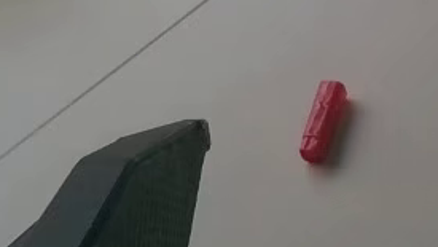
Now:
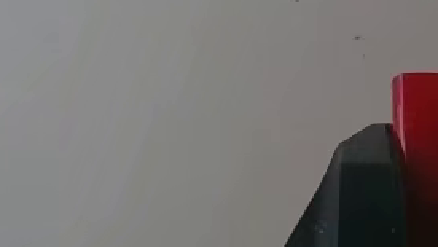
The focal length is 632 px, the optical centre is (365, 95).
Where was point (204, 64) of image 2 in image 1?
out of view
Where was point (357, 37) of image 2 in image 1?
out of view
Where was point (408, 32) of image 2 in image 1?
out of view
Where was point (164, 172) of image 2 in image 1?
out of view
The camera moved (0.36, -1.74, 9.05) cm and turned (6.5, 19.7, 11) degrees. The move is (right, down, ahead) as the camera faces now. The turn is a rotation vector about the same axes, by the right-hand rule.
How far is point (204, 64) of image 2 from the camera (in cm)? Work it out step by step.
Match in image 1: out of view, so can't triangulate
Estimated depth ≈ 18.0 cm
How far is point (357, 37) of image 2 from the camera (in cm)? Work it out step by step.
Match in image 1: out of view, so can't triangulate
Estimated depth ≈ 18.5 cm
